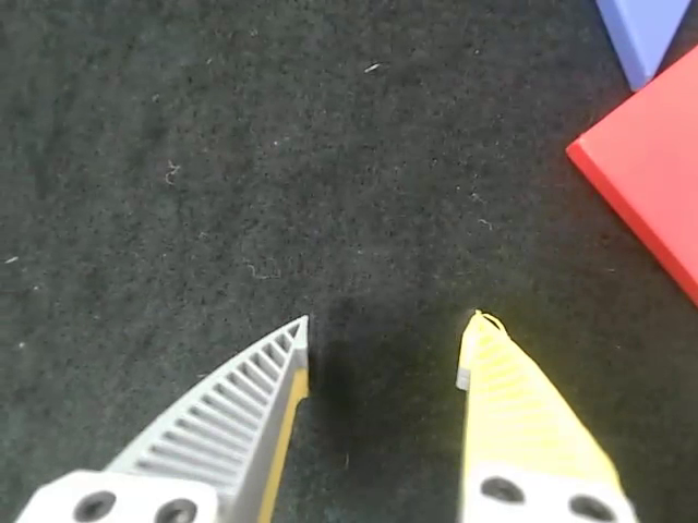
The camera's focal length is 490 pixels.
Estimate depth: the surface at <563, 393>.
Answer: 13.1 cm
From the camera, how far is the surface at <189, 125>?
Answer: 14.0 cm
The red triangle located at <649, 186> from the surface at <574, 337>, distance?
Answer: 4.3 cm
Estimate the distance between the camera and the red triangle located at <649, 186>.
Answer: 12.6 cm
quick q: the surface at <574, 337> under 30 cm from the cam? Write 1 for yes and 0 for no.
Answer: 1
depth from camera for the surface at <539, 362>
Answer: 13.2 cm
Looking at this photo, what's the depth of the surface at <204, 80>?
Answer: 14.1 cm
